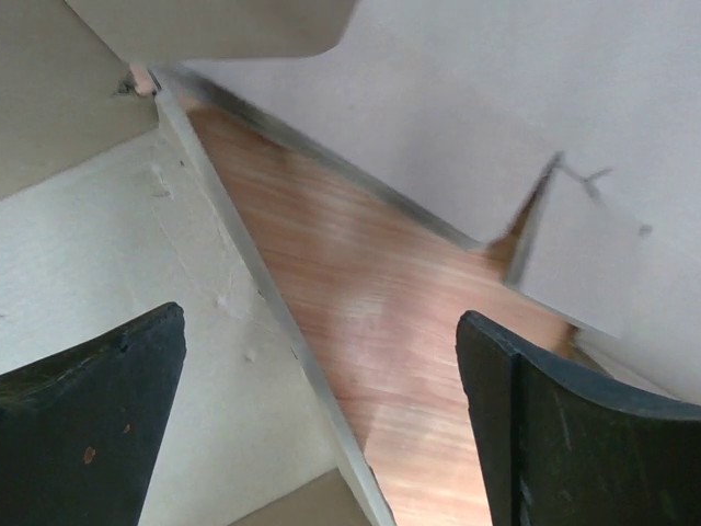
[INFO] farther from viewpoint point (197, 225) vs point (48, 471): Point (197, 225)
[INFO] point (395, 359) vs point (218, 80) farther: Point (395, 359)
[INFO] real distance point (169, 436) to point (197, 225): 0.10m
[INFO] viewer distance to point (169, 436): 0.22m
[INFO] point (564, 137) range from camera: 0.20m
[INFO] Euclidean point (395, 359)–point (48, 471): 0.16m
